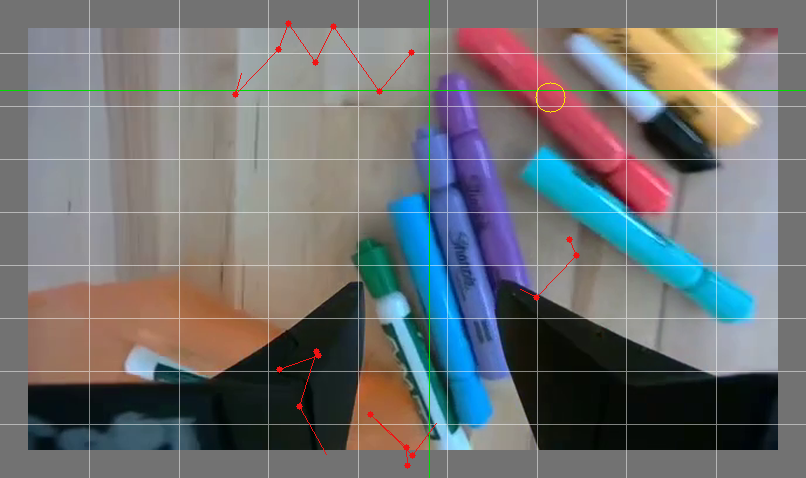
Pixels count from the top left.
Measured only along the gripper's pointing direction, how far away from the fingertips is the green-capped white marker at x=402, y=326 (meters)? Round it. 0.06m
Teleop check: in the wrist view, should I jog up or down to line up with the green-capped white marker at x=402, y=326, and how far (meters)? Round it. 0.05m down
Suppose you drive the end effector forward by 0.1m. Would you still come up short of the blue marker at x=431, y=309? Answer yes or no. no
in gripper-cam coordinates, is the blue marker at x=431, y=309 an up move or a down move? down
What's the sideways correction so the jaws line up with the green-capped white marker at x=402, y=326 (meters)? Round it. 0.01m to the left
